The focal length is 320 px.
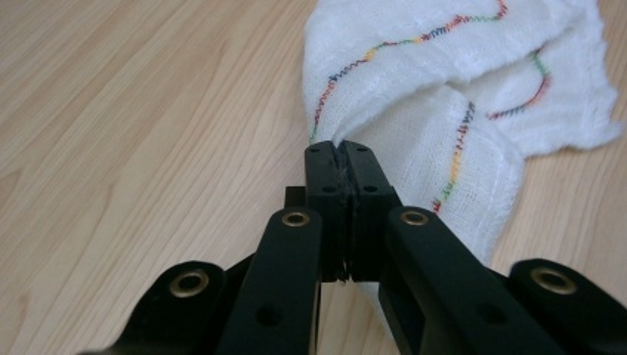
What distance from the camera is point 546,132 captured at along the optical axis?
0.513 ft

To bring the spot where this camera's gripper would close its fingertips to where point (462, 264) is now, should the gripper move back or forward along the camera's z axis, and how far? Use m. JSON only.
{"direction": "back", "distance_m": 0.050}

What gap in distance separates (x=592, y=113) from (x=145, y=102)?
0.804ft

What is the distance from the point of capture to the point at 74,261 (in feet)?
0.53

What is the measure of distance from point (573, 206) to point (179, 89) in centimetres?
21.7

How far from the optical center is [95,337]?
0.14 m

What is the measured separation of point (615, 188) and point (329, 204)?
142 millimetres

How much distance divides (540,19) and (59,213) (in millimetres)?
285

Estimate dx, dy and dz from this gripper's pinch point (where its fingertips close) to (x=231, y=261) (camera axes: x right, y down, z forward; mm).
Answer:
(-48, 37, 39)

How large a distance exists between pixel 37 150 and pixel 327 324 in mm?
199

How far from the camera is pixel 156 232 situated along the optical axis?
161 mm

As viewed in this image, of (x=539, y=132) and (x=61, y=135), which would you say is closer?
(x=539, y=132)

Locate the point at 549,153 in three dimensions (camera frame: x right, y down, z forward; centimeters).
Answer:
(11.3, -1.2, 15.2)

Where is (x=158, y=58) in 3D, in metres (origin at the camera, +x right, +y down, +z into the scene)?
(-0.103, -0.079, 0.212)

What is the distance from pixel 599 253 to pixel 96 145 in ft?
0.85

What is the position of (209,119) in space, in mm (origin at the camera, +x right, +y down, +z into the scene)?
(-61, -34, 186)

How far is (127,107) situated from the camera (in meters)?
0.20

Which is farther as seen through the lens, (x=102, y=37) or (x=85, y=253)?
(x=102, y=37)

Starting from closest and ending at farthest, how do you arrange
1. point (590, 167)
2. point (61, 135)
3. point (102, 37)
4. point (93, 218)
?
point (590, 167) < point (93, 218) < point (61, 135) < point (102, 37)

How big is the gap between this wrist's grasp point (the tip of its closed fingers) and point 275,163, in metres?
0.07

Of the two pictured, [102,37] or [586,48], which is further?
[102,37]

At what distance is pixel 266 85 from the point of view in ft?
0.63

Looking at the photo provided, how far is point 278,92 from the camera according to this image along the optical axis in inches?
7.38

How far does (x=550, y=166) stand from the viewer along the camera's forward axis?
0.491 ft

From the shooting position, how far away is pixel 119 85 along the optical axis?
0.679ft

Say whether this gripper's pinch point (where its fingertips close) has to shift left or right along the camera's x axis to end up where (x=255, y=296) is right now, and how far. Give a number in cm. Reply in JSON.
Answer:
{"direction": "left", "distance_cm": 2.0}

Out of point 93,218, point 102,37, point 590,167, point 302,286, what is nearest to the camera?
point 302,286
